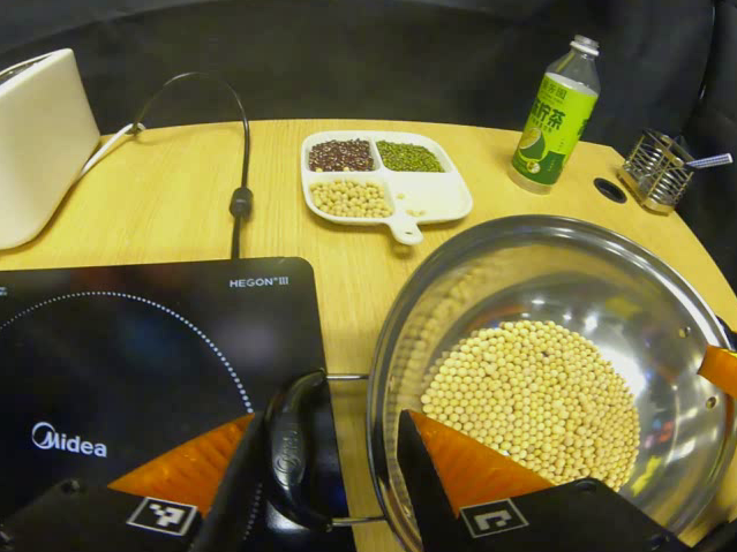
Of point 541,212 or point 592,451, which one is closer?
point 592,451

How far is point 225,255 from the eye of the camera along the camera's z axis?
26.1cm

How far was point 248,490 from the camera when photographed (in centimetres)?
9.7

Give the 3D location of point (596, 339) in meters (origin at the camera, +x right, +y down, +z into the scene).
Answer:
(0.162, 0.052, 0.222)

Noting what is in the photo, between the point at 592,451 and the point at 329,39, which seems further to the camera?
the point at 329,39

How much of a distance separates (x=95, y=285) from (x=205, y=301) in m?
0.076

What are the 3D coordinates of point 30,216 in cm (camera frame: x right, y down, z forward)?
(-29.5, -5.7, 21.7)

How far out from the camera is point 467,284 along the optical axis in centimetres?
19.8

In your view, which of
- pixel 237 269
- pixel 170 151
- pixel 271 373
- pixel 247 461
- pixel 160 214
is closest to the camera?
pixel 247 461

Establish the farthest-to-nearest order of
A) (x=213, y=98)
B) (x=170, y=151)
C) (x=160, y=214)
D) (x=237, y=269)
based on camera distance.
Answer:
(x=213, y=98) → (x=170, y=151) → (x=160, y=214) → (x=237, y=269)

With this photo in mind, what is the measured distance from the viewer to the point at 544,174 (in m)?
0.343

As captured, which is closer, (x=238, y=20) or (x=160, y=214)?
(x=160, y=214)

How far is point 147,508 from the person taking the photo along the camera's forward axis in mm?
60

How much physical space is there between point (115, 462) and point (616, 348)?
0.308 metres

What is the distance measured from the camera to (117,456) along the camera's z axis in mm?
117

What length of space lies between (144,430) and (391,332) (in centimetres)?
12.3

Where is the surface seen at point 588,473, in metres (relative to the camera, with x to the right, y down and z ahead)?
(0.134, 0.134, 0.161)

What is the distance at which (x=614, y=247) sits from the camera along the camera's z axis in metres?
0.203

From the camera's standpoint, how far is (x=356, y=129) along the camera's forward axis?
0.410 m

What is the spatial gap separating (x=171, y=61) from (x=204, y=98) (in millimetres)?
87

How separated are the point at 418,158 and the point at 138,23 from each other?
0.441m

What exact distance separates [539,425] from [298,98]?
54.5 cm

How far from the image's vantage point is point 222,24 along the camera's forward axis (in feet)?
1.180
